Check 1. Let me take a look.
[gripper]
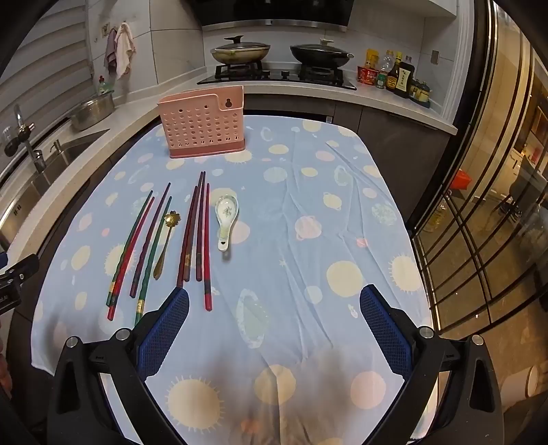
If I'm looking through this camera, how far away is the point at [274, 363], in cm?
That's 19.6 cm.

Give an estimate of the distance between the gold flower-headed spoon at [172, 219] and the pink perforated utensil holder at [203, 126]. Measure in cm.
~21.9 cm

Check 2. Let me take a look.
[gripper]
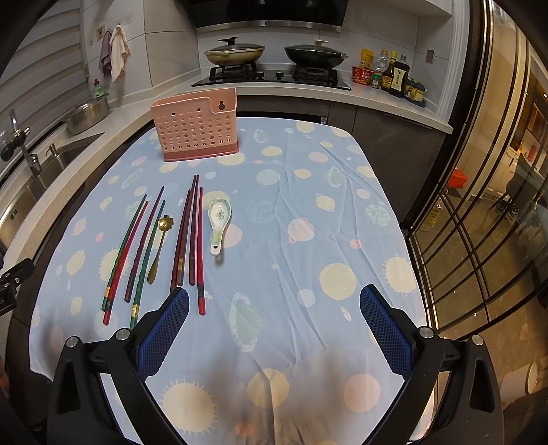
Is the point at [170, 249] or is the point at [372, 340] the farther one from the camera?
The point at [170, 249], by depth.

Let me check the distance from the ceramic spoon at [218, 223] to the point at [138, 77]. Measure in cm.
Around 97.1 cm.

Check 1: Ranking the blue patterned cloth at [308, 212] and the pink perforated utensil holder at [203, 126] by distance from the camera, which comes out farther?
My answer is the pink perforated utensil holder.

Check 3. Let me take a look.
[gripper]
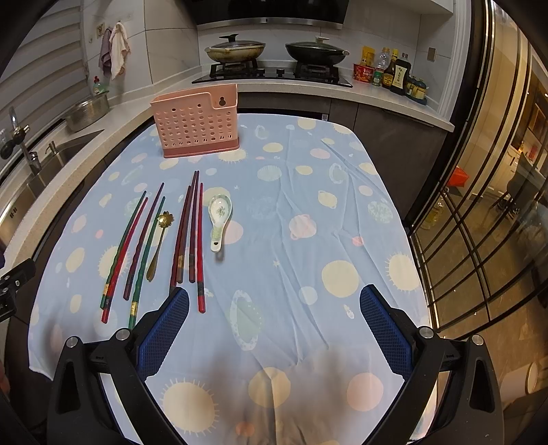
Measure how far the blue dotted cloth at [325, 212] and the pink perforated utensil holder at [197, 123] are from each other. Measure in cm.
That's roughly 31.5 cm.

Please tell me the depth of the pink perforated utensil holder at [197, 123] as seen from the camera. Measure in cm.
Depth: 38.3 cm.

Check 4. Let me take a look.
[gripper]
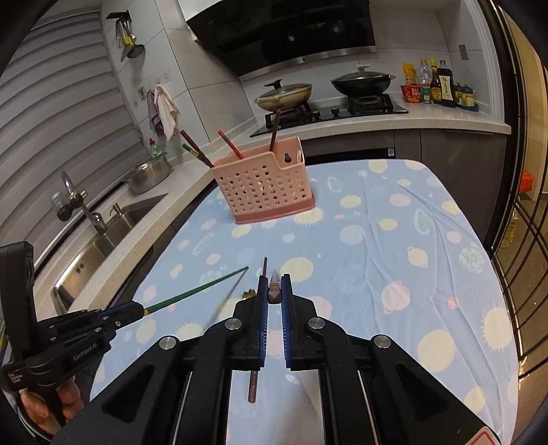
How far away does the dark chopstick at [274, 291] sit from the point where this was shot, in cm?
Maybe 11.9 cm.

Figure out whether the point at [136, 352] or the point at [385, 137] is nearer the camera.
The point at [136, 352], by the look of it.

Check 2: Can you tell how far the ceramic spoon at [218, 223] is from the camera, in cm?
The camera is 31.6 cm from the ceramic spoon at [218, 223].

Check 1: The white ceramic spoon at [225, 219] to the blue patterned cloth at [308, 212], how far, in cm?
Close to 13.2 cm.

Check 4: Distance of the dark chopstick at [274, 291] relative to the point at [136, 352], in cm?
It's about 34.0 cm.

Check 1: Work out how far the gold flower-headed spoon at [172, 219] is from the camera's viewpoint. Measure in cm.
Close to 31.3 cm.

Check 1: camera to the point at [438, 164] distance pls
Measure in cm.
Approximately 85.8 cm.

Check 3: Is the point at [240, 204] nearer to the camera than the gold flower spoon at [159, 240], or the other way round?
Pretty sure it's the gold flower spoon at [159, 240].

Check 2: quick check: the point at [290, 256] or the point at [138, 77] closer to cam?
The point at [290, 256] is in front.

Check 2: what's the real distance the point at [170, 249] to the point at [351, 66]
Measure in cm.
About 144.5 cm.

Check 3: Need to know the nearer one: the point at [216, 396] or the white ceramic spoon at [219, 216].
The point at [216, 396] sits closer.

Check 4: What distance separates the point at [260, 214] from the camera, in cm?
Close to 46.1 cm.

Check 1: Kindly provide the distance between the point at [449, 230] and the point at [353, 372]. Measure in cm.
They're about 115.5 cm apart.

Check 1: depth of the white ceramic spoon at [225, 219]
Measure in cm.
31.7 cm, roughly.

